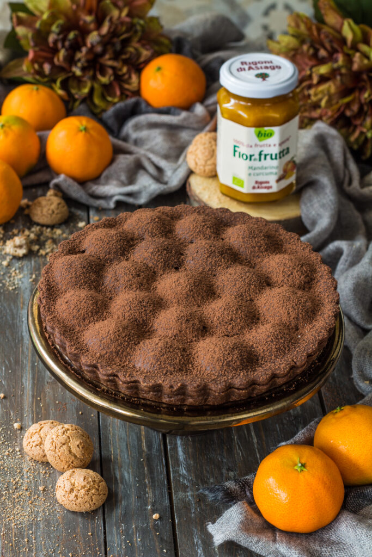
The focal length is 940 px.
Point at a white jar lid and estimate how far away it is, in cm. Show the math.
Location: (258, 75)
Edges: (219, 74), (298, 76)
Span in pixels = sqrt((298 - 219)^2 + (76 - 74)^2) = 79 px
Physical span ≈ 7.0 cm
Depth = focal length * physical span / span in pixels = 940 * 7.0 / 79 = 83.3 cm
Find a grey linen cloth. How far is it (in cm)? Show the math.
Location: (152, 127)
Edges: (85, 203), (238, 29)
Span in pixels = sqrt((238 - 85)^2 + (203 - 29)^2) = 232 px
Physical span ≈ 25.5 cm
Depth = focal length * physical span / span in pixels = 940 * 25.5 / 232 = 103.3 cm
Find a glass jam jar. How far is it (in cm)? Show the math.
Location: (257, 127)
Edges: (256, 200), (258, 52)
Span in pixels = sqrt((258 - 256)^2 + (200 - 52)^2) = 148 px
Physical span ≈ 13.6 cm
Depth = focal length * physical span / span in pixels = 940 * 13.6 / 148 = 86.4 cm
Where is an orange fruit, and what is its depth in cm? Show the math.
Location: (298, 488)
Edges: (258, 466), (338, 511)
Span in pixels = sqrt((338 - 258)^2 + (511 - 466)^2) = 92 px
Physical span ≈ 6.3 cm
Depth = focal length * physical span / span in pixels = 940 * 6.3 / 92 = 64.4 cm
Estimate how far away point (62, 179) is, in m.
0.960
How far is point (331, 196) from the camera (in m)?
0.914
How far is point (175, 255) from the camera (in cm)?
72.7
